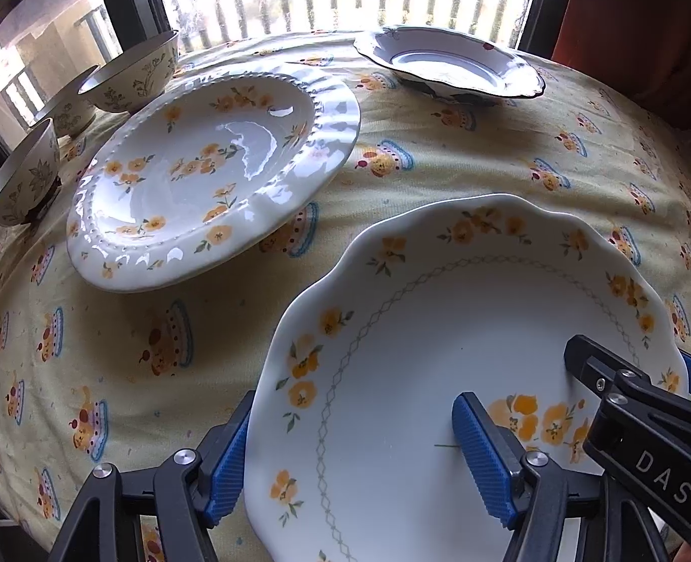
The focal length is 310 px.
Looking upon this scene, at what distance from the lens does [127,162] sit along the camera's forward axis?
0.177 m

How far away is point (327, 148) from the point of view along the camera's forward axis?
0.467 ft

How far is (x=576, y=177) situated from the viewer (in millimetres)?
181

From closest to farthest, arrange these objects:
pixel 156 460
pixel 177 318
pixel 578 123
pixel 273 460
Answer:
pixel 273 460, pixel 156 460, pixel 177 318, pixel 578 123

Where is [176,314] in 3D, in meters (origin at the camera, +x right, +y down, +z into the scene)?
(-0.088, 0.015, 0.143)

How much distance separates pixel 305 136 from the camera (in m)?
0.158

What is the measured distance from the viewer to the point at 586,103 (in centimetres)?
24.8

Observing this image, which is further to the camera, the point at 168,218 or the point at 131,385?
the point at 168,218

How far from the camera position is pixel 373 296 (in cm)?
11.8

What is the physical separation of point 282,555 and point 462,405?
8.5cm

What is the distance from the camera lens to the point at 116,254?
0.124 m

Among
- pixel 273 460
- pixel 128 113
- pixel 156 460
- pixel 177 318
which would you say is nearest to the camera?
pixel 273 460

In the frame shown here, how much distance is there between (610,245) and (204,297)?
211mm

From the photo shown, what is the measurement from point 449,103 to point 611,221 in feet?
0.521

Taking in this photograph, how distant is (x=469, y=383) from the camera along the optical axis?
0.118m

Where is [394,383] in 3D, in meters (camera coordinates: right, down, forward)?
(0.019, 0.040, 0.116)

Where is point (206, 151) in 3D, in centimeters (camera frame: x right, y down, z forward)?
(-9.8, -9.3, 19.0)

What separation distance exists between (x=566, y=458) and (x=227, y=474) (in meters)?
0.143

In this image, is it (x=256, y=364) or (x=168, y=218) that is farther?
(x=168, y=218)

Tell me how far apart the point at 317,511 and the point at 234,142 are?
0.710 ft

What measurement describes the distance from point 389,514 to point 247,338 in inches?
3.87

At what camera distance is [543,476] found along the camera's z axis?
2.19 inches
